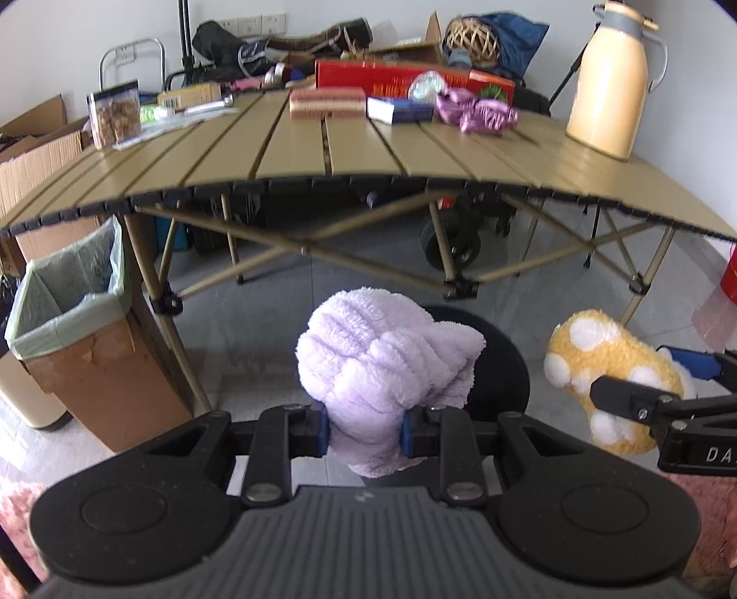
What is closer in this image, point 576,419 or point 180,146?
point 180,146

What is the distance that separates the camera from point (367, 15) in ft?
2.997

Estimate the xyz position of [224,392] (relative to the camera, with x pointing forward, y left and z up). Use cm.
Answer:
(66.1, 29.6, -17.8)

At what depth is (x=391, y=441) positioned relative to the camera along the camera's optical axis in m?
0.116

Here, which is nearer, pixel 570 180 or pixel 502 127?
pixel 570 180

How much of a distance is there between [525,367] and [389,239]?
78.1 cm

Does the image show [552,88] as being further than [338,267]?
Yes

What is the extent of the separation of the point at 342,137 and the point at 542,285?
0.886m

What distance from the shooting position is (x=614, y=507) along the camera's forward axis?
0.044 metres

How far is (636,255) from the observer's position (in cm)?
121.2

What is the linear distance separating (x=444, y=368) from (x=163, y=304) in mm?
403

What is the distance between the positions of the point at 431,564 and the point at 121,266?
527 millimetres

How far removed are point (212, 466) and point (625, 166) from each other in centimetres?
68.5

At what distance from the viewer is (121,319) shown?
38.2cm

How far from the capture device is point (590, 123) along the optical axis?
0.463 meters

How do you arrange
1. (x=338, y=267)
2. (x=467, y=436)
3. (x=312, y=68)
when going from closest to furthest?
(x=467, y=436)
(x=312, y=68)
(x=338, y=267)

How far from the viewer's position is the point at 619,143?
451 mm

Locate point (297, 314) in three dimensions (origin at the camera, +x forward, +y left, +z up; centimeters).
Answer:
(83.9, 17.0, -1.9)

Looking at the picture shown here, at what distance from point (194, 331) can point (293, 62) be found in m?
0.855

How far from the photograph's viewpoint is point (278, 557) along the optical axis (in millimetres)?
41

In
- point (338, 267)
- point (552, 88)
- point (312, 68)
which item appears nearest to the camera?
point (312, 68)

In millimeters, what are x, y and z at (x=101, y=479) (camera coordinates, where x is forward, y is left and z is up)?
(50, 57, -37)

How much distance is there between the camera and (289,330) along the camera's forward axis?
0.800 meters
